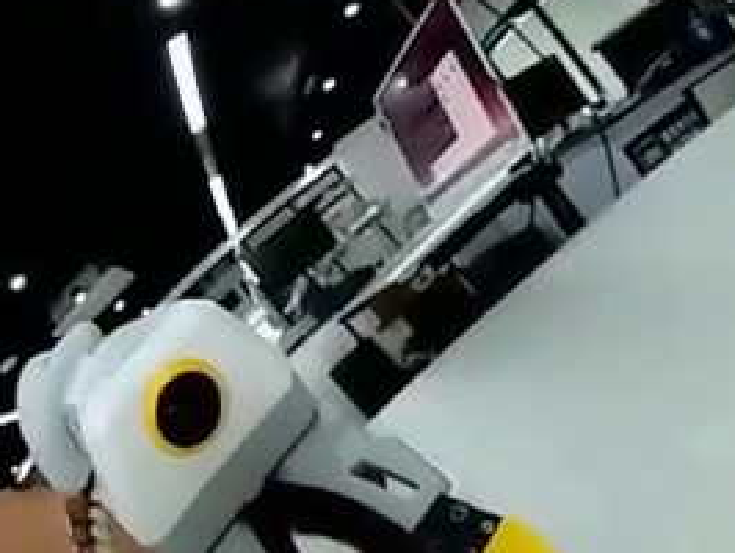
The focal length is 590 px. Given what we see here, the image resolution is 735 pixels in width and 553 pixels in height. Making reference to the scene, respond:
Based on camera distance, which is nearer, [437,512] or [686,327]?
[437,512]

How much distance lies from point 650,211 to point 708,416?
37.5 centimetres

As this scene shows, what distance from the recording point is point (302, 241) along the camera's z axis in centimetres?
358.5

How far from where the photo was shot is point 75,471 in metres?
0.168

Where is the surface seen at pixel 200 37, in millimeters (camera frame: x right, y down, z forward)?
(-996, -1308, 2963)

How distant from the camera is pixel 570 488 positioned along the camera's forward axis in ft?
0.763

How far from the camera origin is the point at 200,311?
17.4cm

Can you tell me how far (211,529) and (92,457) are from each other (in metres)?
0.045

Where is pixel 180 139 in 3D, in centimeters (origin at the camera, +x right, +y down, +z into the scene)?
(-131.0, -93.9, 378.9)

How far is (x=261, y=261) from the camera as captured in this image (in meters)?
3.570

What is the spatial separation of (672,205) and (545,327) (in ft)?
0.601

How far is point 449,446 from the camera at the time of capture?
0.381m

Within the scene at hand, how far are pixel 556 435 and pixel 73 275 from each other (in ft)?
14.613

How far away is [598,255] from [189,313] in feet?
1.448

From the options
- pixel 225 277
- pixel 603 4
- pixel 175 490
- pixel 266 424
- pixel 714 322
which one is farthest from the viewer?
pixel 225 277

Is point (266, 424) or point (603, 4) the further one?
point (603, 4)

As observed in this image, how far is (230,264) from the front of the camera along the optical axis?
16.359 ft

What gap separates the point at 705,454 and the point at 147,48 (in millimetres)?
3193

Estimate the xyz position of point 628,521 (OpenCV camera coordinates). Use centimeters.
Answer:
(9.4, 9.1, 18.6)

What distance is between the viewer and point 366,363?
142.86 inches

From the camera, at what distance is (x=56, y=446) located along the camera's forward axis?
0.545ft

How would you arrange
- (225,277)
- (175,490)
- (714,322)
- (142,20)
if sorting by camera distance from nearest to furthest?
(175,490) < (714,322) < (142,20) < (225,277)
